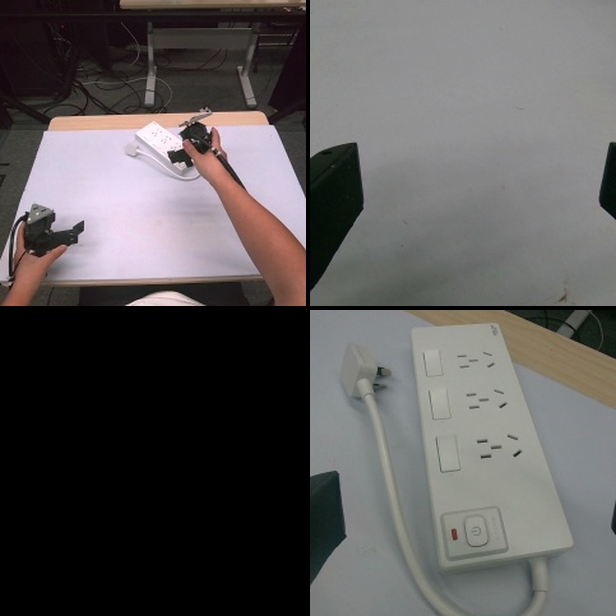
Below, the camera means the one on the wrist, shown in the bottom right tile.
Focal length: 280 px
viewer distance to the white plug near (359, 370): 21.3cm
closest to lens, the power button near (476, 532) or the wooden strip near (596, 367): the power button
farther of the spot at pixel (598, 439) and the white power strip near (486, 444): the spot at pixel (598, 439)
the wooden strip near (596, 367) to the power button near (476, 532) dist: 24.9cm
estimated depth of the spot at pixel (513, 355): 31.0cm
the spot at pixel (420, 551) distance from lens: 18.7cm
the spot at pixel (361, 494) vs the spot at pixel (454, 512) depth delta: 2.6cm
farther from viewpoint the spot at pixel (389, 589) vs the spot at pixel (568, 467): the spot at pixel (568, 467)
